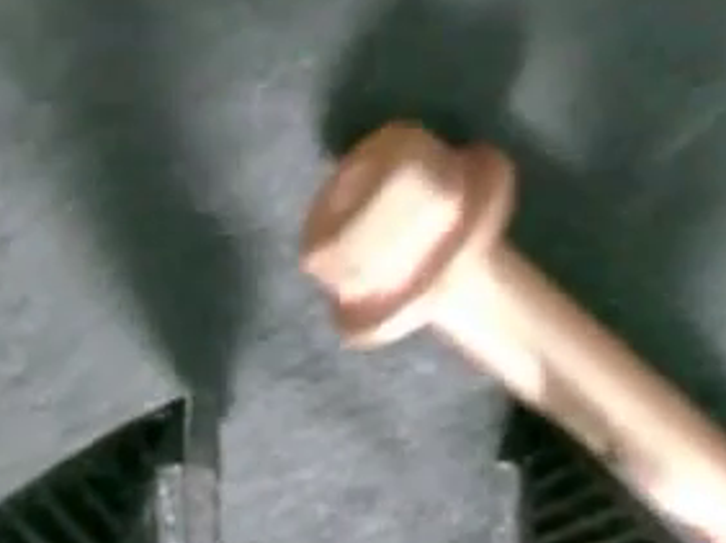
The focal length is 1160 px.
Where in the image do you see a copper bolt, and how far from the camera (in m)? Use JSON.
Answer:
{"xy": [585, 384], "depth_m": 0.120}

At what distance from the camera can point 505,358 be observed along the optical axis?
11.9 centimetres

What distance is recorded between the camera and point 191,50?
0.365 feet

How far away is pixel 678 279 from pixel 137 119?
0.186ft

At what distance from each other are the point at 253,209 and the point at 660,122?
0.041 metres

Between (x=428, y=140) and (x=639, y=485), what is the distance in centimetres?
4.5

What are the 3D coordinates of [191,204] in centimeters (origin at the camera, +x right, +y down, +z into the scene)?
(-1.8, -0.7, 12.0)

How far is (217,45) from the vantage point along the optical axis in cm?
11.1

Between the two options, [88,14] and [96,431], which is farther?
[96,431]

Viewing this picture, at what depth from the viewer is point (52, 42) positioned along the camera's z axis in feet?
0.368

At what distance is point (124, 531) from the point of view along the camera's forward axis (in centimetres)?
10.7

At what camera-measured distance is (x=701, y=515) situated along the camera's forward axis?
0.127 m

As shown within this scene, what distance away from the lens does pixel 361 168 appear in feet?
0.366

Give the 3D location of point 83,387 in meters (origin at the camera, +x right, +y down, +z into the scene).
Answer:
(-0.032, 0.013, 0.132)

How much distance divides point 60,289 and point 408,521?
49mm

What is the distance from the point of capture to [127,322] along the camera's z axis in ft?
0.419
